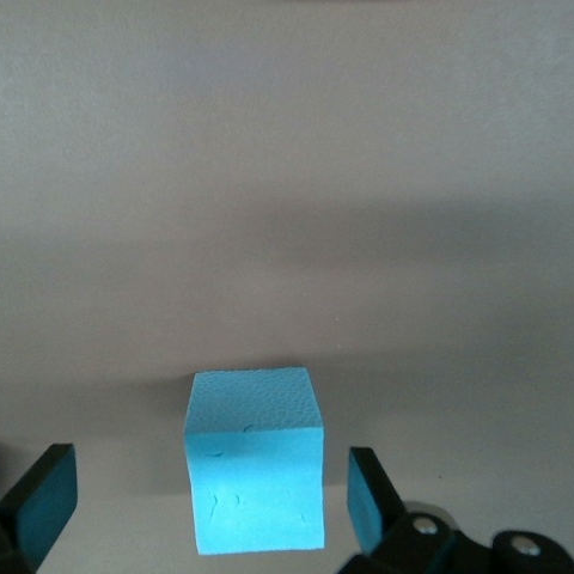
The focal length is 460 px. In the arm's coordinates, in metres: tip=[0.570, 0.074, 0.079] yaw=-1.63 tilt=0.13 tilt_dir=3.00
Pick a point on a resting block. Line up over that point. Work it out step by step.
Resting block: at (252, 421)
Where the gripper would land: (226, 363)
Gap right in the picture ≈ 0.012 m
Gap up in the picture ≈ -0.007 m
Picture right, in the arm's axes = (cos(yaw), sin(yaw)) = (cos(-1.63), sin(-1.63)) = (-0.059, -0.998)
Picture up, in the arm's axes = (-sin(yaw), cos(yaw)) = (0.998, -0.059)
Move = gap right * picture right + gap up * picture up = 0.012 * (-0.059, -0.998) + (-0.007) * (0.998, -0.059) = (-0.008, -0.012) m
Target = tip + move = (0.570, 0.074) + (-0.008, -0.012) = (0.562, 0.062) m
Distance to move = sqrt((-0.008)^2 + (-0.012)^2) = 0.014 m
Lined up before the move (within 0.02 m)? 0.014 < 0.02, so yes
